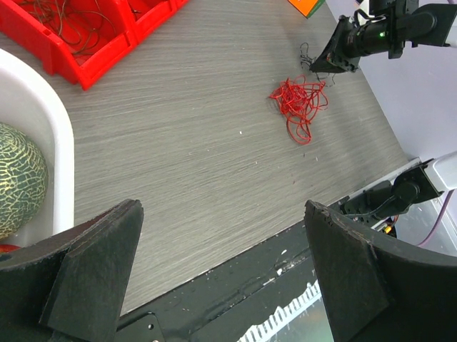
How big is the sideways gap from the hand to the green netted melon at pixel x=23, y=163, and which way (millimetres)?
That's 176mm left.
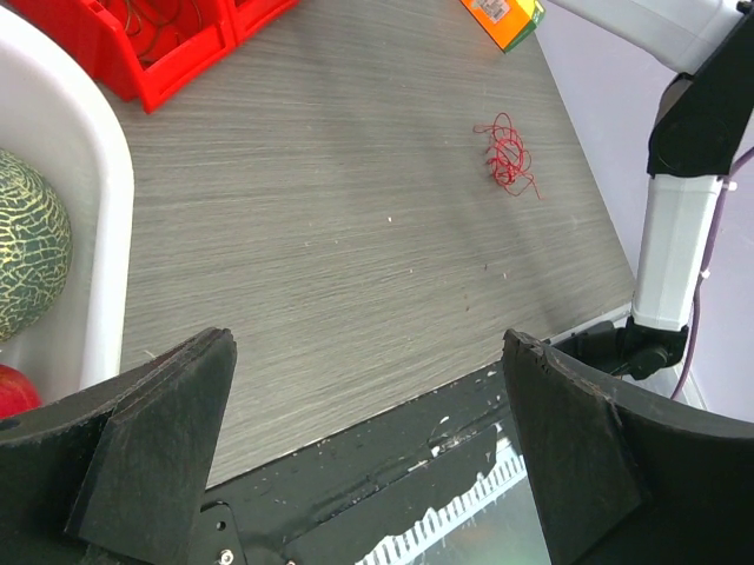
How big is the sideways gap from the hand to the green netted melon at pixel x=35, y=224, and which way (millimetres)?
That's 168mm left.
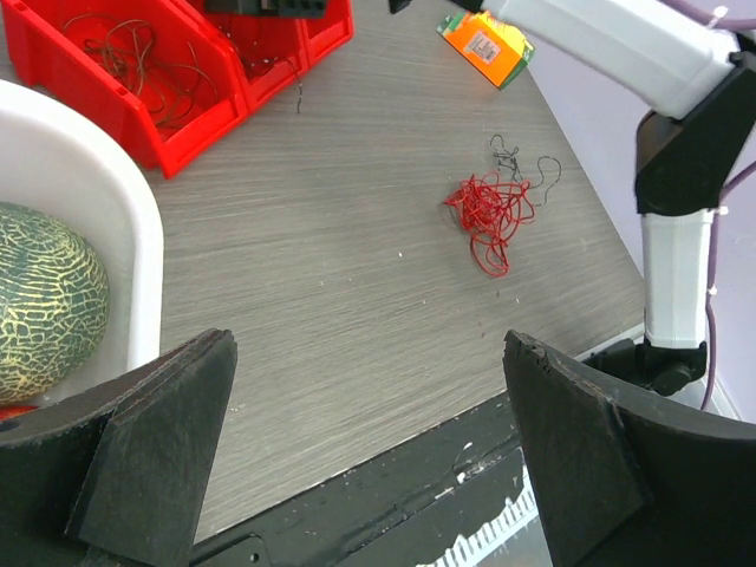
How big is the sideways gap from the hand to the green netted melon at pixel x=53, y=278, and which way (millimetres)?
That's 172mm left.
